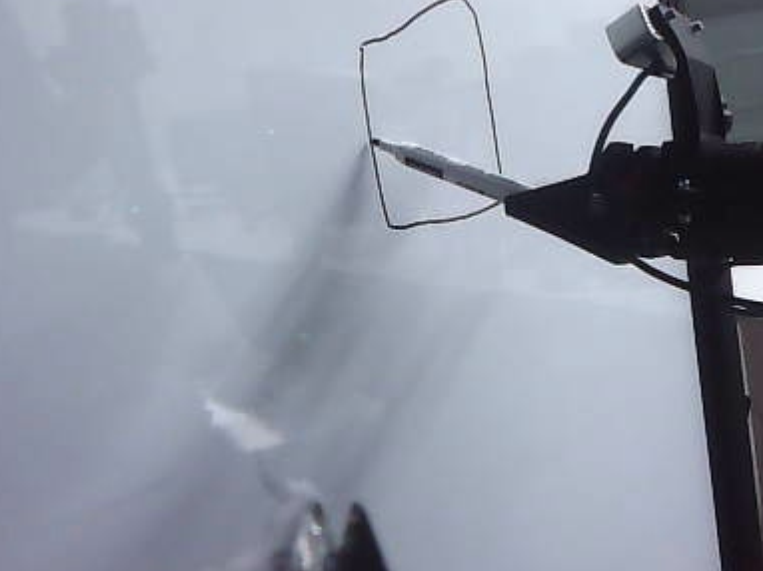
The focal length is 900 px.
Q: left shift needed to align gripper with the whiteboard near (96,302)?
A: Yes
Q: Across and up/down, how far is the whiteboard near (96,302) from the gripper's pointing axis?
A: Left 0.152 m, down 0.192 m
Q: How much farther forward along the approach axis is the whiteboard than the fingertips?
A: 0.296 m
